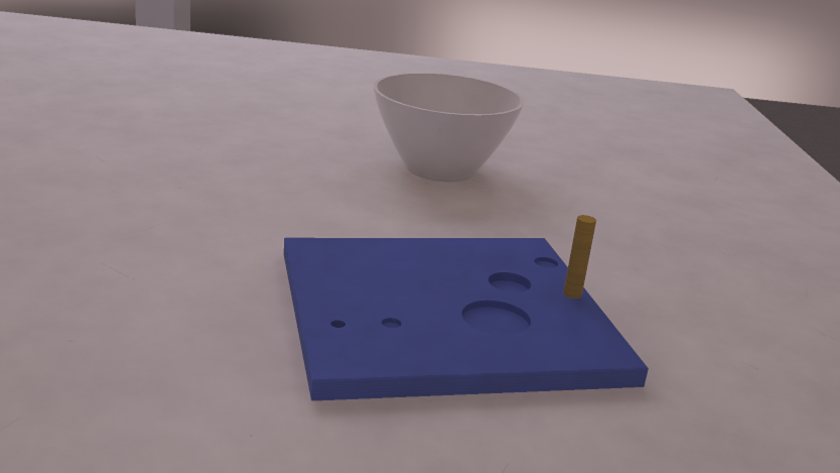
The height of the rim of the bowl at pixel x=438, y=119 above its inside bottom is 7.3 cm.
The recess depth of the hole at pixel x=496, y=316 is 0.6 cm.
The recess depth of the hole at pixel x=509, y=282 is 0.7 cm.
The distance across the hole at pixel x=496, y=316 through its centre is 4.7 cm.
